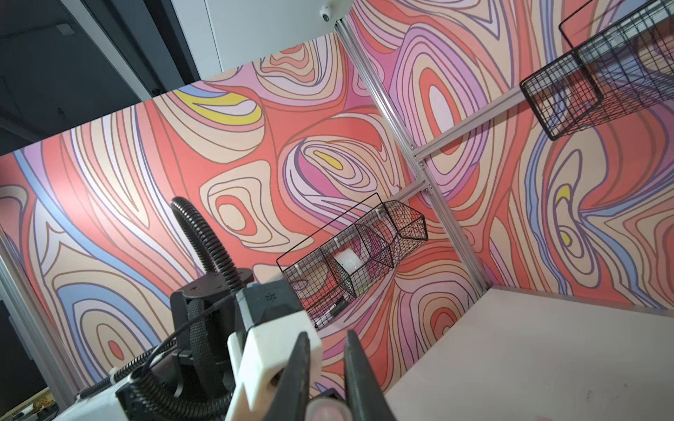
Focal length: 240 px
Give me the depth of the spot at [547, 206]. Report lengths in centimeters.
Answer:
53.7
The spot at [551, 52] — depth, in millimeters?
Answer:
429
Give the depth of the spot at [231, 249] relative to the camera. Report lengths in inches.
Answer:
24.4
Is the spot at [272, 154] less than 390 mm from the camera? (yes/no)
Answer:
No
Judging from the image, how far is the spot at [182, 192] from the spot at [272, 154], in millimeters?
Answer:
253
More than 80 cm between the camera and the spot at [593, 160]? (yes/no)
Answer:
No
